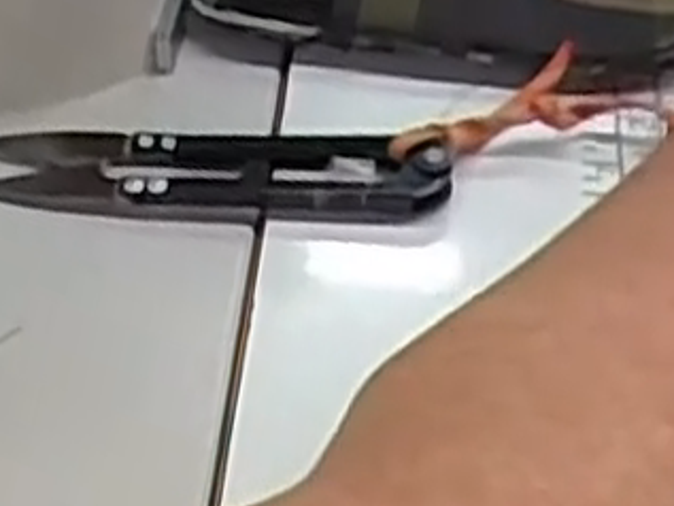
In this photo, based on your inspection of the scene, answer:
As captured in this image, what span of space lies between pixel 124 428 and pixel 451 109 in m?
0.111

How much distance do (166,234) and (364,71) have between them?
0.067 m

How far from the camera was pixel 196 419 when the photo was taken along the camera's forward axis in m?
0.290

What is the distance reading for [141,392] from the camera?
0.961 feet

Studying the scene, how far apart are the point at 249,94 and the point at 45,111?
0.048 metres

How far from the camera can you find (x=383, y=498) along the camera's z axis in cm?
20.7

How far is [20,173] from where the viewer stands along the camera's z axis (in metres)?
0.323

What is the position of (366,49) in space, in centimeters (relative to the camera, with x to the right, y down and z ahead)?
(0.7, -4.7, 34.7)

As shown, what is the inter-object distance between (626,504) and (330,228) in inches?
4.77

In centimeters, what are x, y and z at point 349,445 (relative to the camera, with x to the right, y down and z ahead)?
(0.2, 2.8, 22.2)

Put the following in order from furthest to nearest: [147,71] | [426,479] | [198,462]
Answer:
[147,71] > [198,462] > [426,479]

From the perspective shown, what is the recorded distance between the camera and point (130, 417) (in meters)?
0.289

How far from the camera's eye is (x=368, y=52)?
0.347 meters

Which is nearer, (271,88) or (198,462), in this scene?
(198,462)

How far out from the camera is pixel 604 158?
0.331 metres

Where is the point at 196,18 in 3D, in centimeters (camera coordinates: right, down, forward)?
(-3.4, -5.7, 36.0)

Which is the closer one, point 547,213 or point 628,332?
point 628,332

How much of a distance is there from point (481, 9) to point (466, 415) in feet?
0.515

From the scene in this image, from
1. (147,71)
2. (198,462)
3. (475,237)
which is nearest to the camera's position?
(198,462)

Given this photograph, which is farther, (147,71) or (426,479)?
(147,71)

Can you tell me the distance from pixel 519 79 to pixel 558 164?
2.5 cm

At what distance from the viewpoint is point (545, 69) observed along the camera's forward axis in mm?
342

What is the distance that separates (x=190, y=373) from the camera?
11.63 inches
